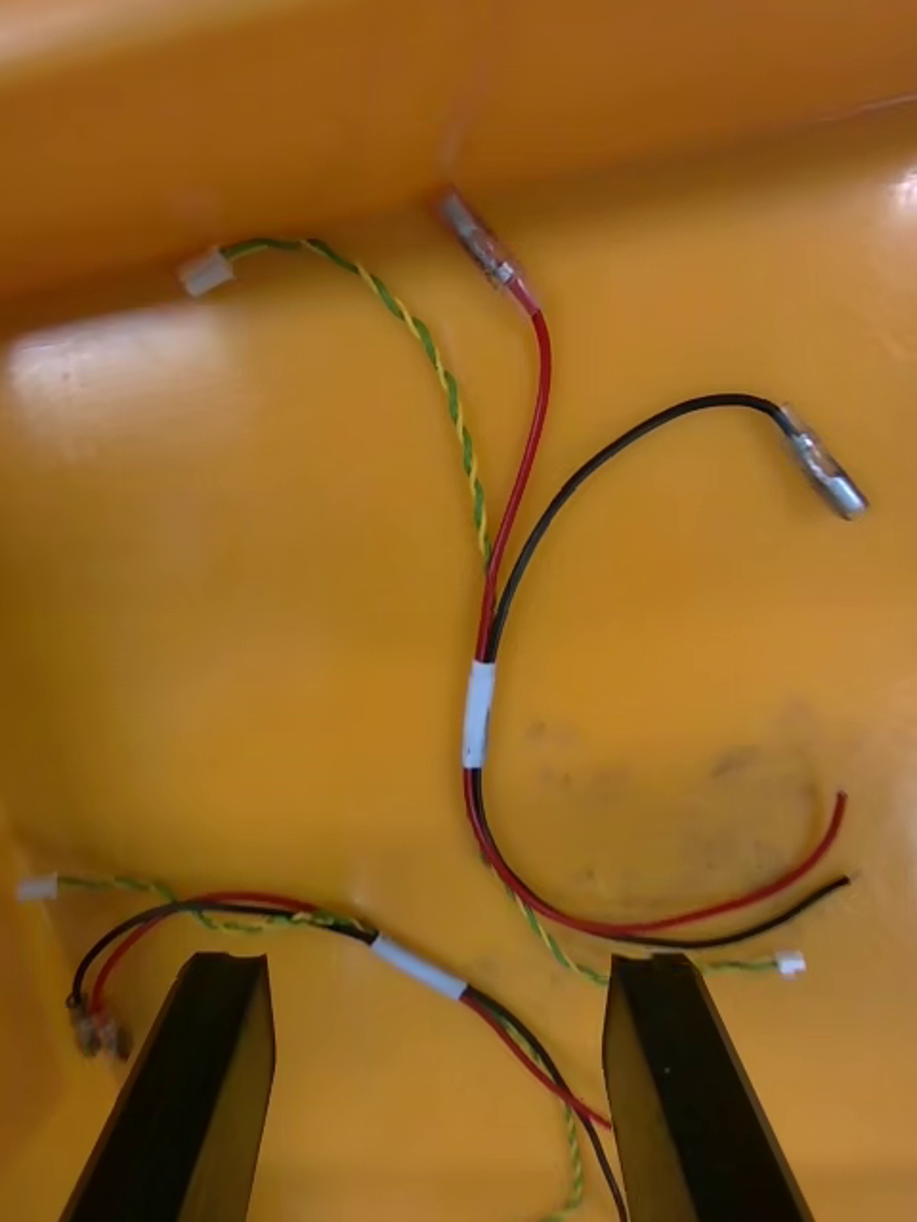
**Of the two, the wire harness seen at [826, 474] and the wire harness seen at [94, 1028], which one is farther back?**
I think the wire harness seen at [94, 1028].

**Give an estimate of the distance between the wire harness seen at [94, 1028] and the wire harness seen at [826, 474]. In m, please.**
0.205 m or so.

